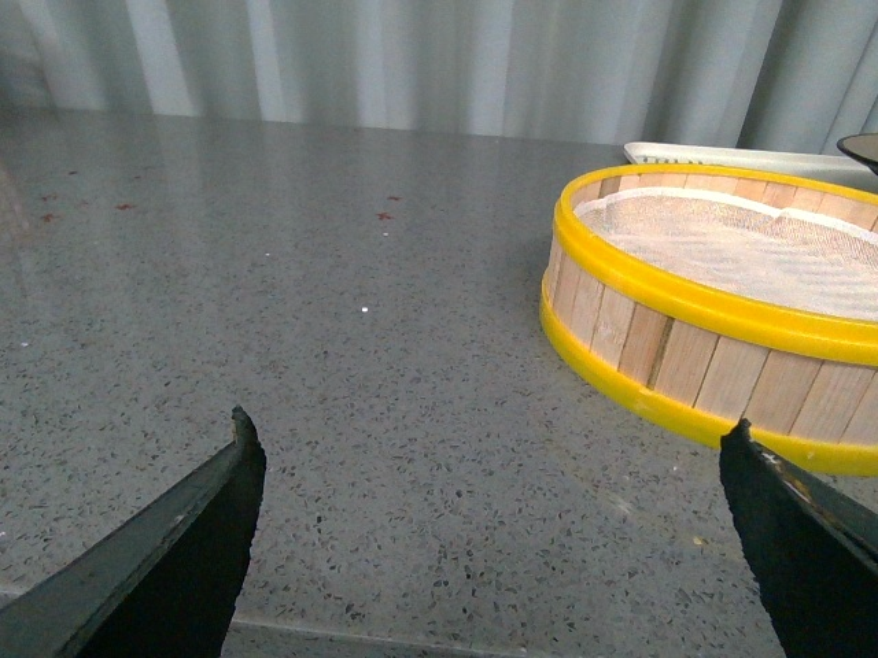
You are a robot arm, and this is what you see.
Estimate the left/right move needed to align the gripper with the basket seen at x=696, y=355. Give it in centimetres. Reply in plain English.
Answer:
Maybe 9.6cm right.
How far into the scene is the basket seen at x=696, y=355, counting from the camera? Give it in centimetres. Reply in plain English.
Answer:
Roughly 22.1cm from the viewpoint.
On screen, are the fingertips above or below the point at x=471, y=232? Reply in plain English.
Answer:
The fingertips appear below the point at x=471, y=232 in the 2D image.
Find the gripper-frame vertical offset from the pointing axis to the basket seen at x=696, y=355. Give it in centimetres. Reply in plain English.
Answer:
The gripper should go 4.8cm down.
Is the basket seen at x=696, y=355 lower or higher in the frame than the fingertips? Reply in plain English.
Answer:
The basket seen at x=696, y=355 is higher in the frame.
